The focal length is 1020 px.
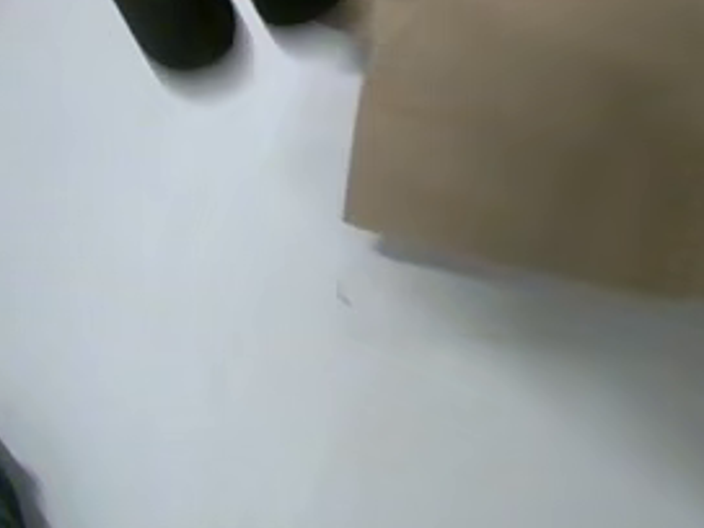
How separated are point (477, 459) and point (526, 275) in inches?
1.72

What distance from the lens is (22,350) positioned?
1.299 feet

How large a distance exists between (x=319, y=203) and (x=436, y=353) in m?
0.073

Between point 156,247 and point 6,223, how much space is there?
0.387ft

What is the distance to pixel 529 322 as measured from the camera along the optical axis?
0.237 meters

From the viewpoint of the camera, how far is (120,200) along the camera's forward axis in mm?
387

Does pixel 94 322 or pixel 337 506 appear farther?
pixel 94 322

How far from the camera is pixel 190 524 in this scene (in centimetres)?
29.5

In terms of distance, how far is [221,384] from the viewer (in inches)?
12.08

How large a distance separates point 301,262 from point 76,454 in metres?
0.102

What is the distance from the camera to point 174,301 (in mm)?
339

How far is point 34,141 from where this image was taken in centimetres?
45.9

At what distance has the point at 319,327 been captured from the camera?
28.7 centimetres

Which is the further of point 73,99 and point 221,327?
point 73,99

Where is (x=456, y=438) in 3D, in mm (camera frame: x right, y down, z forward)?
(25, 40, 241)

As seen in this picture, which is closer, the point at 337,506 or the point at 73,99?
the point at 337,506

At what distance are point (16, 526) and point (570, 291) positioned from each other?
18.7 cm

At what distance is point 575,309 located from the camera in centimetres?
22.9

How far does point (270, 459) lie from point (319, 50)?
13.4 cm

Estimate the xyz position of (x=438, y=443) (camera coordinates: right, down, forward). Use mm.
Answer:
(21, 42, 244)

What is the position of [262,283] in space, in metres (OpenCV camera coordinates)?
(-0.025, 0.005, 0.311)
